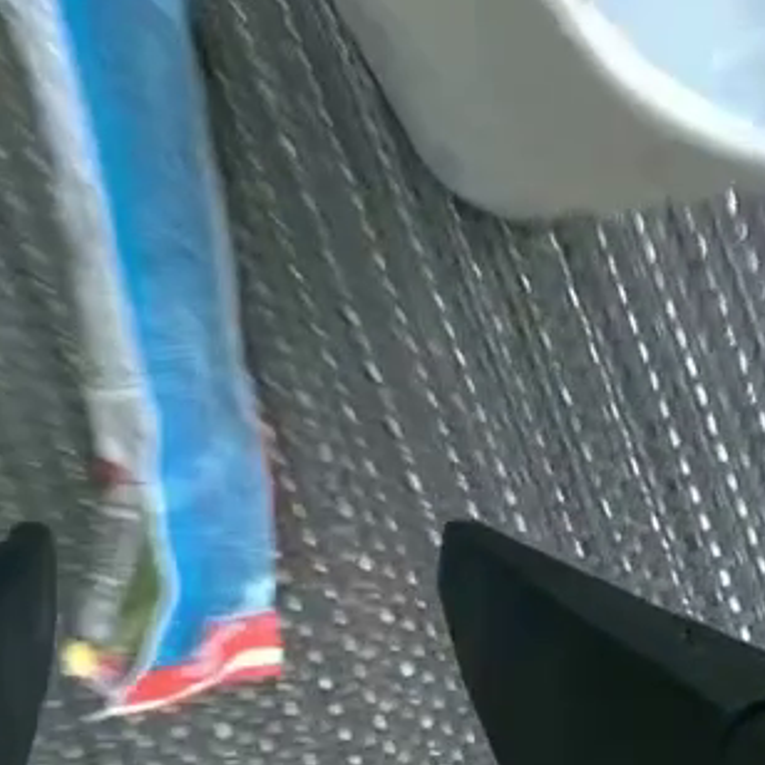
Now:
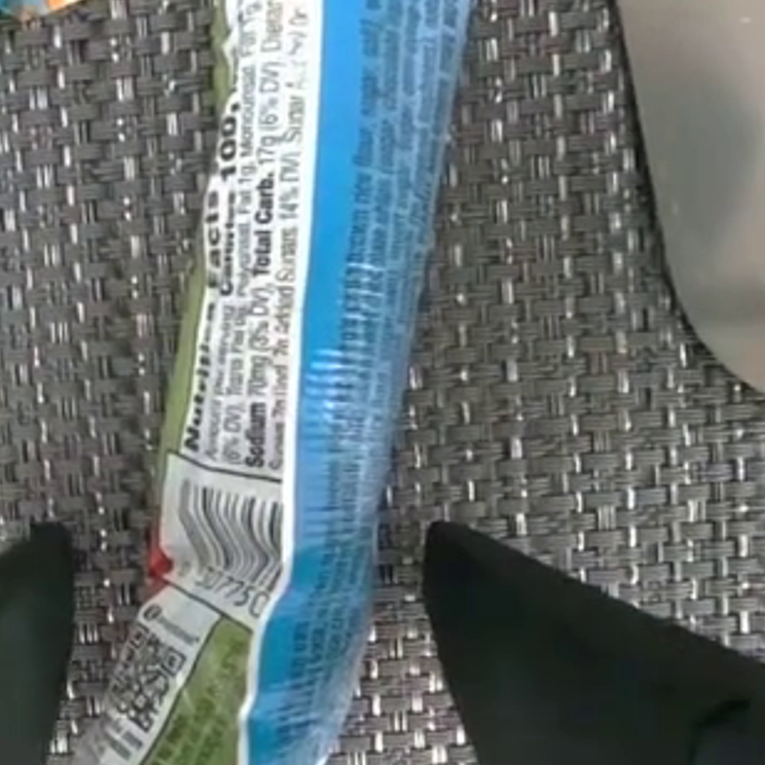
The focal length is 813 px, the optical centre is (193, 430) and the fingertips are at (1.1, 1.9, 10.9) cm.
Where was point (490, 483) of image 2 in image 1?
[342, 348]
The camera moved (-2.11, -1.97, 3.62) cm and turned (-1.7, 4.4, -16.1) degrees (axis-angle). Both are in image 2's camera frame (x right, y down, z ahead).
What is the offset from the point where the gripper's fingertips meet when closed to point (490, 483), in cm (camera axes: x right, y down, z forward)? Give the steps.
In image 1: (342, 348)
Lens distortion: small
With the camera's turn undone = (342, 348) rotated by (1.7, -4.4, 16.1) degrees = (299, 361)
Parallax in x = 299 - 490 = -191 px
Pixels from centre = 299 - 193 = 106 px
Depth = (focal length · move right - pixels from centre · move ahead) / parallax = (813 · (-2.11) - 106 · 3.62) / (-191) = (-1715.43 - 383.72) / (-191) = -2099.15 / (-191) = 11.0 cm
Right of the camera = (x - centre x) · depth / focal length = (490 - 193) · 11.0 / 813 = 4.0 cm
Down from the camera = (y - centre y) · depth / focal length = (483 - 430) · 11.0 / 813 = 0.7 cm
From the fingertips = (right, down, depth) - fingertips = (4.0, 0.7, 11.0) - (1.1, 1.9, 10.9) = (2.9, -1.2, 0.1) cm
Between the fingers? maybe
